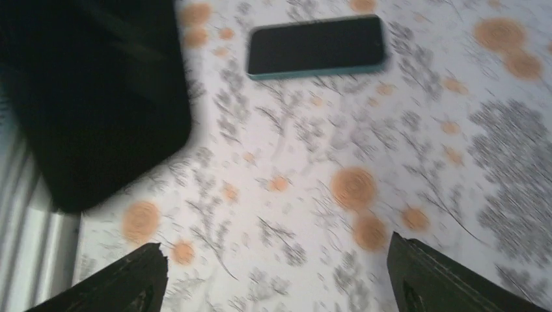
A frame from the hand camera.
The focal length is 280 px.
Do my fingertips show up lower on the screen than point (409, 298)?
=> no
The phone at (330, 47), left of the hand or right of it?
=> right
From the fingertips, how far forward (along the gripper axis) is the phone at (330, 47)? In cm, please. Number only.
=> 24.9
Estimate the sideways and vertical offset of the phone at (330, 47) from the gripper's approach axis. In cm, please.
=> right: 4.8 / up: 5.2
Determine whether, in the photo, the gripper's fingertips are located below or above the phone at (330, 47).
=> below
